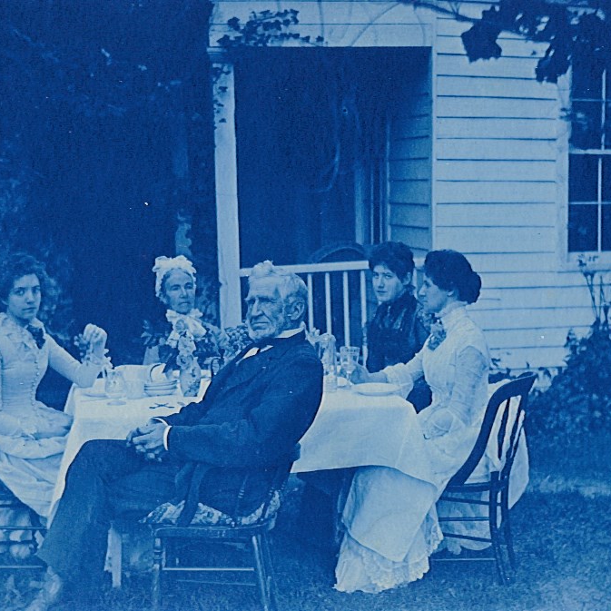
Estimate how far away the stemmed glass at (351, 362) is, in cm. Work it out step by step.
Endpoints: (350, 346), (350, 383)
Physical size: about 16.3 cm
Size in pixels = 383 - 346 = 37 px
Focal length: about 940 px
Depth = focal length * physical size / size in pixels = 940 * 16.3 / 37 = 414.1 cm
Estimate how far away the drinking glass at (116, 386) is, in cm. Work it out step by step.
Endpoints: (114, 369), (115, 405)
Physical size: about 15.1 cm
Size in pixels = sqrt((115 - 114)^2 + (405 - 369)^2) = 36 px
Depth = focal length * physical size / size in pixels = 940 * 15.1 / 36 = 394.3 cm
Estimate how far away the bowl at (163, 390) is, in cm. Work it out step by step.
Endpoints: (144, 390), (178, 388)
Physical size: about 14.5 cm
Size in pixels = sqrt((178 - 144)^2 + (390 - 388)^2) = 34 px
Depth = focal length * physical size / size in pixels = 940 * 14.5 / 34 = 400.9 cm
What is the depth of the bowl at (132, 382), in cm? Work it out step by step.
Endpoints: (132, 364), (132, 399)
Physical size: about 14.5 cm
Size in pixels = 399 - 364 = 35 px
Depth = focal length * physical size / size in pixels = 940 * 14.5 / 35 = 389.4 cm
